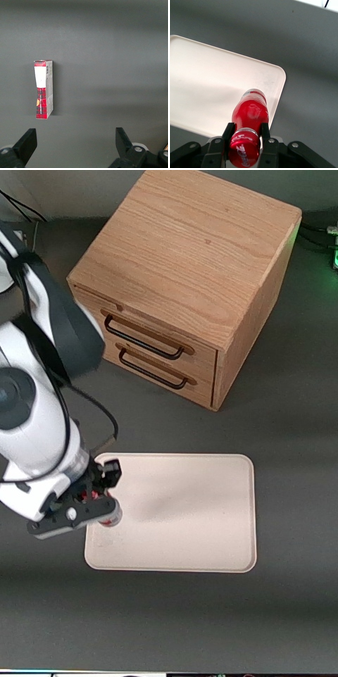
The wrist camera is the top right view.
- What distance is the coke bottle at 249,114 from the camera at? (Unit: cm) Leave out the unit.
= 16.0
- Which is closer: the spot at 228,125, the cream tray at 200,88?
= spot at 228,125
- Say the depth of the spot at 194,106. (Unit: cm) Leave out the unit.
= 41.7
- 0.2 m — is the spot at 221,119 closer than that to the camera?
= no
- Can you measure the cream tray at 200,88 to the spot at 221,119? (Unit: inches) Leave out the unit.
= 4.5
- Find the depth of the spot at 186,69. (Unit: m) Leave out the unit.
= 0.413
